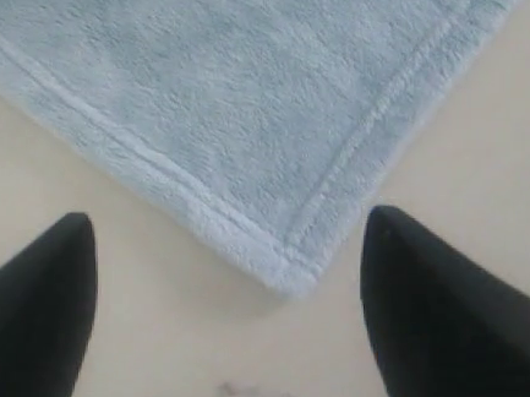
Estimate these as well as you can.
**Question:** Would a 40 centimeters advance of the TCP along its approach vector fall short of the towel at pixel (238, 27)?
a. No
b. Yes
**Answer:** a. No

